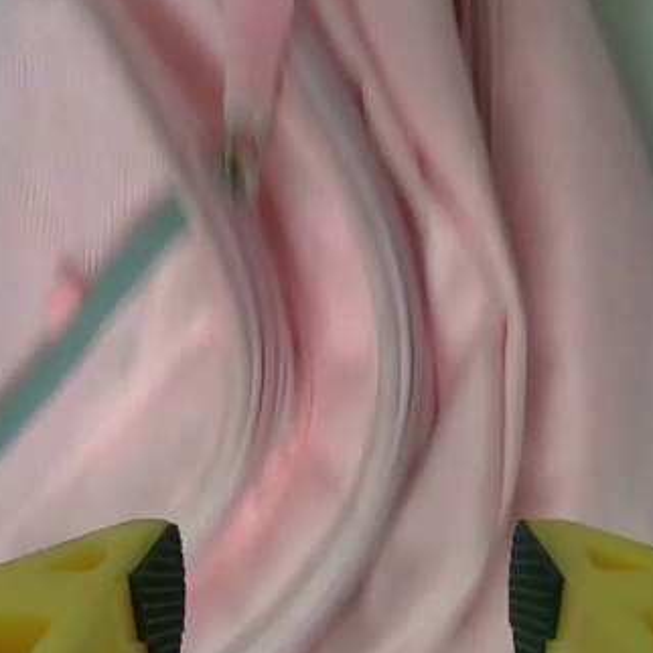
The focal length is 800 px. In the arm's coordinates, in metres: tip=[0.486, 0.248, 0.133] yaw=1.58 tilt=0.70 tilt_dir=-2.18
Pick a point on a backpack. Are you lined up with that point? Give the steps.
Backpack: pixel (169, 157)
Where the gripper would land, going straight down: (566, 414)
Error right in the image ≈ -0.078 m
Error up in the image ≈ 0.053 m
Image right, in the arm's axes = (cos(yaw), sin(yaw)) = (cos(1.58), sin(1.58)) = (-0.009, 1.000)
Image up, in the arm's axes = (-sin(yaw), cos(yaw)) = (-1.000, -0.009)
Move = error right × image right + error up × image up = -0.078 × (-0.009, 1.000) + 0.053 × (-1.000, -0.009) = (-0.052, -0.078) m
New position = tip + move = (0.486, 0.248) + (-0.052, -0.078) = (0.434, 0.170) m
Distance to move = √((-0.052)² + (-0.078)²) = 0.094 m
Lined up (within 0.02 m)? 0.094 ≥ 0.02, so no
